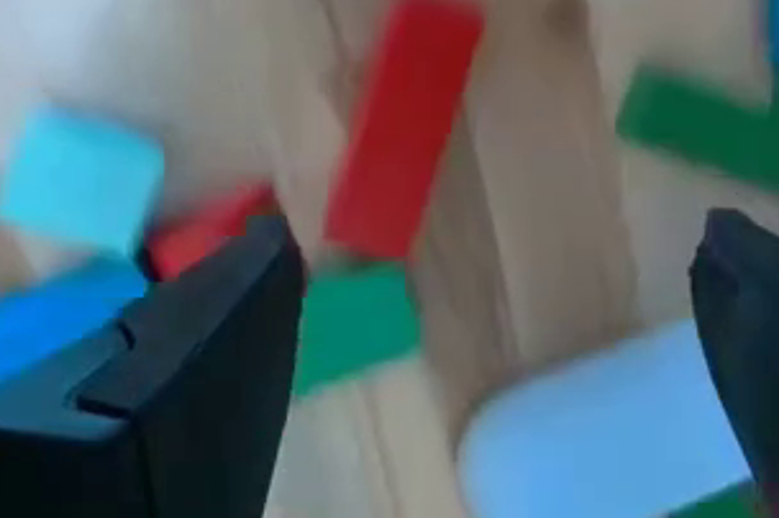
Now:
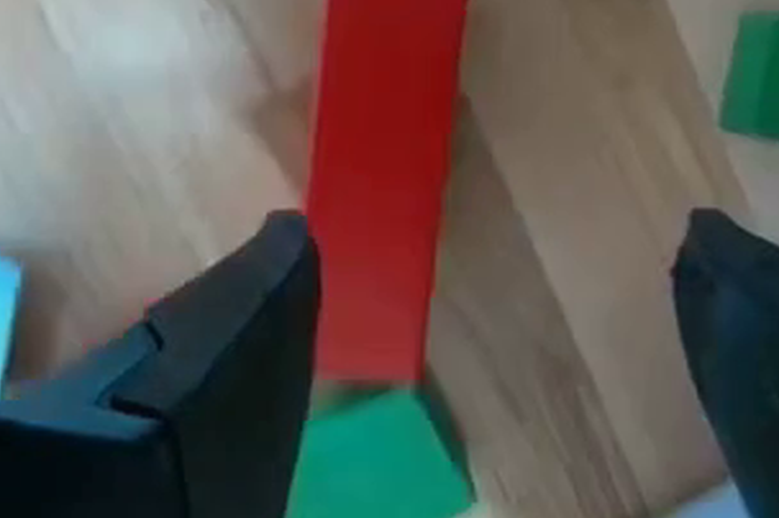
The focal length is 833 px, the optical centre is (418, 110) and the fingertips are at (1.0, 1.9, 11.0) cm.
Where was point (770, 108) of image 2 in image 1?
[646, 125]
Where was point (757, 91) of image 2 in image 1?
[640, 113]
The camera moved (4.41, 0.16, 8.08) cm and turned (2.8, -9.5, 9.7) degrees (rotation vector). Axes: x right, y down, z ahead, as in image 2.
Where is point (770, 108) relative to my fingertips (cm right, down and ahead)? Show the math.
In image 1: (646, 125)
Lens distortion: small
With the camera's turn undone = (646, 125) rotated by (-2.8, 9.5, -9.7) degrees = (805, 115)
Shift in x = 805 - 770 = 35 px
Pixels from centre = 805 - 418 = 387 px
Depth = (focal length * move right - pixels from centre * move ahead) / shift = (833 * 4.41 - 387 * 8.08) / 35 = (3673.53 - 3126.96) / 35 = 546.57 / 35 = 15.6 cm
Right of the camera = (x - centre x) * depth / focal length = (770 - 418) * 15.6 / 833 = 6.6 cm
Down from the camera = (y - centre y) * depth / focal length = (108 - 110) * 15.6 / 833 = 0.0 cm
From the fingertips = (right, down, depth) - fingertips = (6.6, 0.0, 15.6) - (1.0, 1.9, 11.0) = (5.6, -1.9, 4.6) cm
Would closing now pinch that exact spot? no
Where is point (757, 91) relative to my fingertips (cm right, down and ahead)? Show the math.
In image 1: (640, 113)
Lens distortion: small
With the camera's turn undone = (640, 113) rotated by (-2.8, 9.5, -9.7) degrees = (796, 103)
Shift in x = 796 - 757 = 39 px
Pixels from centre = 796 - 418 = 378 px
Depth = (focal length * move right - pixels from centre * move ahead) / shift = (833 * 4.41 - 378 * 8.08) / 39 = (3673.53 - 3054.24) / 39 = 619.29 / 39 = 15.9 cm
Right of the camera = (x - centre x) * depth / focal length = (757 - 418) * 15.9 / 833 = 6.5 cm
Down from the camera = (y - centre y) * depth / focal length = (91 - 110) * 15.9 / 833 = -0.4 cm
From the fingertips = (right, down, depth) - fingertips = (6.5, -0.4, 15.9) - (1.0, 1.9, 11.0) = (5.5, -2.3, 4.9) cm
Would closing now pinch that exact spot? no
